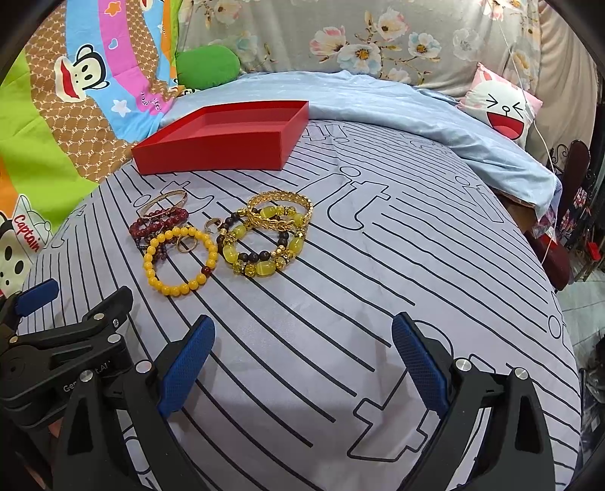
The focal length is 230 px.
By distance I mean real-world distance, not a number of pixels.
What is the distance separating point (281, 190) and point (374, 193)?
0.098 m

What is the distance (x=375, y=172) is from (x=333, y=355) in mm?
230

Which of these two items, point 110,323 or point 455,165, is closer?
point 110,323

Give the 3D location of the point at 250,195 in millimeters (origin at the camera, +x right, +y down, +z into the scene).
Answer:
(-55, -60, 232)

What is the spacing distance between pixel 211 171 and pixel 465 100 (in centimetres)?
113.9

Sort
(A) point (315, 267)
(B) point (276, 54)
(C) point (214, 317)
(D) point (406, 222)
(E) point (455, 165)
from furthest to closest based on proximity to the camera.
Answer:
(B) point (276, 54), (E) point (455, 165), (D) point (406, 222), (A) point (315, 267), (C) point (214, 317)

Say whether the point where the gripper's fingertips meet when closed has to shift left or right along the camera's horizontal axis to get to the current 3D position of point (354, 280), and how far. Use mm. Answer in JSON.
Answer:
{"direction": "right", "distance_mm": 34}

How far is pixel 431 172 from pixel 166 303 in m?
0.346

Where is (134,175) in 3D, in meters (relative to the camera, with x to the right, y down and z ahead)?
(-0.274, -0.128, 0.291)

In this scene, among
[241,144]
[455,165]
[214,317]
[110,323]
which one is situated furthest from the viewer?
[455,165]

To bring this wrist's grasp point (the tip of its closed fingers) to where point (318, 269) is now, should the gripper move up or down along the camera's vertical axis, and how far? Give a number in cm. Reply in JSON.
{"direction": "up", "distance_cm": 2.5}

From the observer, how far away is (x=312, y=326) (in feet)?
0.448

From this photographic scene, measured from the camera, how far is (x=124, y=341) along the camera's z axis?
0.078m

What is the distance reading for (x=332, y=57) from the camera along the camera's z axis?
84.7cm

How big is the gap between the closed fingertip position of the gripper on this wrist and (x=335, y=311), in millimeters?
23

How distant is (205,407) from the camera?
10.0cm

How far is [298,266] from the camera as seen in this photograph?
17.0 centimetres

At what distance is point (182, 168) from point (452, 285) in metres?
0.340

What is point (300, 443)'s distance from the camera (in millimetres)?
89

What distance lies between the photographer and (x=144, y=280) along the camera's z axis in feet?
0.522

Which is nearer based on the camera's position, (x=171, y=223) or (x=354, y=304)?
(x=354, y=304)

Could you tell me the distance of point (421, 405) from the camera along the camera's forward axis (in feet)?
0.322

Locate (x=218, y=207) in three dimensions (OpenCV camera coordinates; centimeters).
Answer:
(-8.5, -4.7, 22.0)

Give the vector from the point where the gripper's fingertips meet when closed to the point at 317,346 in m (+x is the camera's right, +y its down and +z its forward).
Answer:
(0.007, 0.017, -0.001)

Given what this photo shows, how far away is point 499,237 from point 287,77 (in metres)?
1.078

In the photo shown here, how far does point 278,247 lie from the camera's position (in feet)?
0.581

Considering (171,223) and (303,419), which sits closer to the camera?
(303,419)
